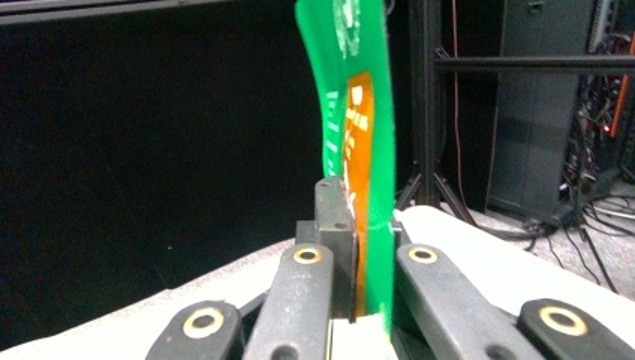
What's the camera depth reading for point (x=421, y=194)? (in metres) 1.32 m.
Please give distance of point (x=135, y=255) from point (x=471, y=113). (in metres) 1.25 m.
Point (x=471, y=113) or point (x=634, y=147), which one's closer? Point (x=471, y=113).
Let me know the depth of point (x=135, y=255). (in metres) 0.96 m.
What depth does the camera see point (x=545, y=156) at? (in metres) 1.23 m.
Distance, point (x=465, y=131) to point (x=598, y=33)? (in metres) 0.74 m.
Where along the depth axis is point (x=465, y=131), counting from the camera? (in metres) 1.27 m.
Guess how far point (x=598, y=33) is from the lens. (in metres) 1.36 m.
